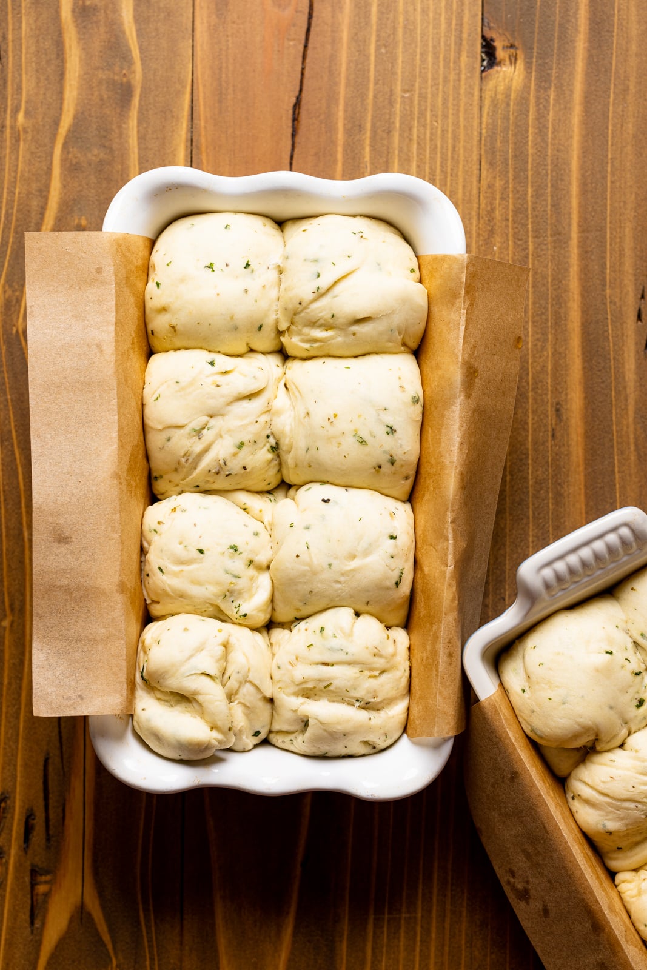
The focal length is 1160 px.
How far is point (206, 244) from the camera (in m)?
0.460
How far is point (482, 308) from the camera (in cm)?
46.0
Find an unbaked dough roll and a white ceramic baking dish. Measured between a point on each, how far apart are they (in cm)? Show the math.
Unbaked dough roll: at (351, 422), depth ≈ 46.0 cm
White ceramic baking dish: at (278, 206), depth ≈ 47.0 cm
Difference in the image plane ≈ 9.3 cm
Depth difference = 47.0 − 46.0 = 1.0 cm
Total distance = √(difference in the image plane² + depth difference²) = √(9.3² + 1.0²) = 9.4 cm
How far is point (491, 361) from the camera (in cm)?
46.5
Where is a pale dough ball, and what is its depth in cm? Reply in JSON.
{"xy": [339, 685], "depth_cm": 45.3}
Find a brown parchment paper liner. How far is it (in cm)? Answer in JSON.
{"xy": [116, 465], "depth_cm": 44.8}
